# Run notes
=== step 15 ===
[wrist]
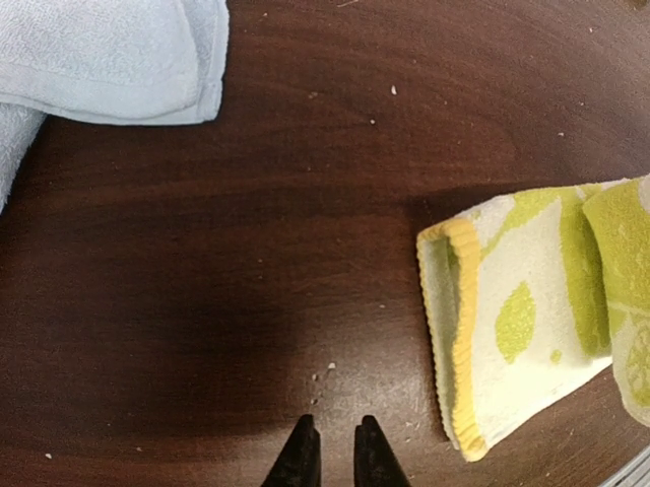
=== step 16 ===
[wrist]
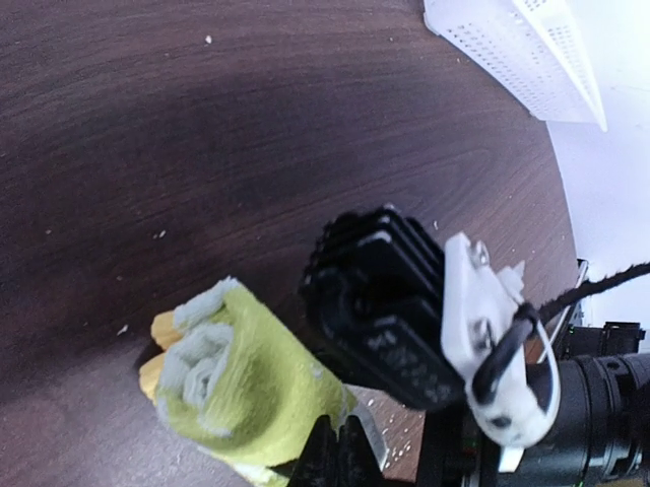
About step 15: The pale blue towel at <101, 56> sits 0.094 m from the camera.
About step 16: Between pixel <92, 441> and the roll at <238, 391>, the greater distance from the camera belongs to pixel <92, 441>.
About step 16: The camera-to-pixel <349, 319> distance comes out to 0.063 m.
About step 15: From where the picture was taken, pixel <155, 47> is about 0.100 m away.
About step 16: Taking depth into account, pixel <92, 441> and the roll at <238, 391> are 0.101 m apart.
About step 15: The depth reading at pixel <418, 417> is 0.144 m.
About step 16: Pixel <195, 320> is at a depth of 0.127 m.
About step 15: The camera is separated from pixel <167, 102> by 0.109 m.
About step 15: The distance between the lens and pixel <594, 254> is 0.169 m.
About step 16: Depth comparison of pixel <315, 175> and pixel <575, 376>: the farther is pixel <315, 175>.
